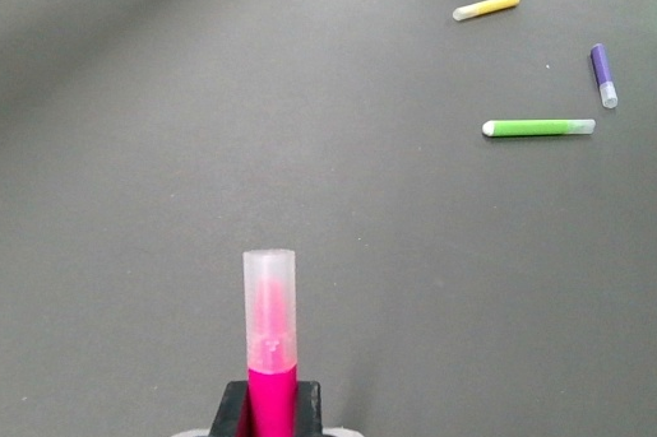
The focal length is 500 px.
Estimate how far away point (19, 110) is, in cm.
44.8
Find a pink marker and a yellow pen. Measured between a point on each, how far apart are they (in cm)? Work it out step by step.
Pink marker: at (267, 268), depth ≈ 15.0 cm
Yellow pen: at (508, 0), depth ≈ 70.7 cm
Offset across the image ≈ 47.3 cm
Depth offset = 70.7 - 15.0 = 55.7 cm
Total distance = √(offset across the image² + depth offset²) = √(47.3² + 55.7²) = 73.1 cm
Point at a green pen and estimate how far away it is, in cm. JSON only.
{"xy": [530, 126], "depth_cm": 51.6}
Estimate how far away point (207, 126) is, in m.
0.466
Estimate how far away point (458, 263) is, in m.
0.403
